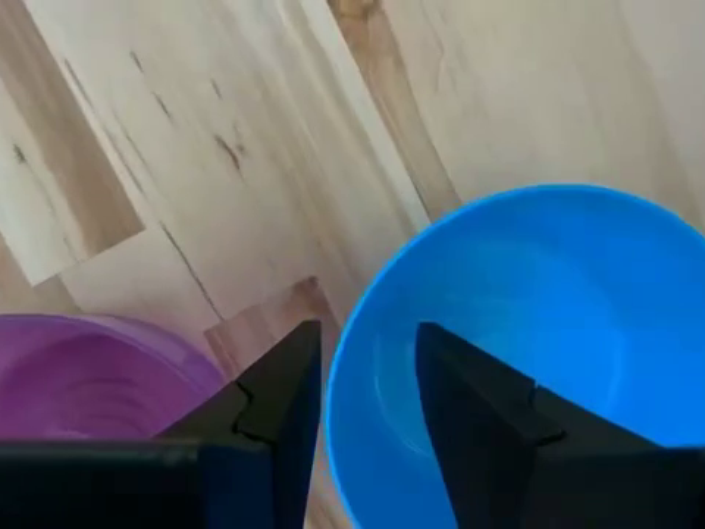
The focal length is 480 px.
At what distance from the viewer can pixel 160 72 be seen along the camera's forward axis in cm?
14.0

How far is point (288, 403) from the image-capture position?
0.222 feet

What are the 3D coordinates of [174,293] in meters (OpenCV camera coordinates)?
(-0.058, 0.009, 0.150)

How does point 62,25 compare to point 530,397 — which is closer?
point 530,397

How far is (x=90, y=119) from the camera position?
0.141m

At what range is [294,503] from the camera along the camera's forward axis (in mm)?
72

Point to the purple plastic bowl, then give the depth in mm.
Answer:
(34, 384), 153 mm

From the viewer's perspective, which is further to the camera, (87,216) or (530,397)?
(87,216)

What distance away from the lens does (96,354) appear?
153 mm

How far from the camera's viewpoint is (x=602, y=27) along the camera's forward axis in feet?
0.483

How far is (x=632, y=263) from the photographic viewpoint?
0.140 meters

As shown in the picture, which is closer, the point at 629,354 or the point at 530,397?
the point at 530,397

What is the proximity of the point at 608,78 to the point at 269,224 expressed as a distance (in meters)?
0.114

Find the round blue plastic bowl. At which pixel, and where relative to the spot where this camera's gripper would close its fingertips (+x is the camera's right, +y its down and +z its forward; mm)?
[561, 338], offset (63, 4, 48)

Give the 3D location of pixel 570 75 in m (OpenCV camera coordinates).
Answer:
(0.067, -0.058, 0.148)

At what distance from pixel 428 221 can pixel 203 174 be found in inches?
2.83

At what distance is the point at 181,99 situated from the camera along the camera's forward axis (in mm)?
142

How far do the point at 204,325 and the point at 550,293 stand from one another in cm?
11.2

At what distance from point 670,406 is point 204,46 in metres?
0.177
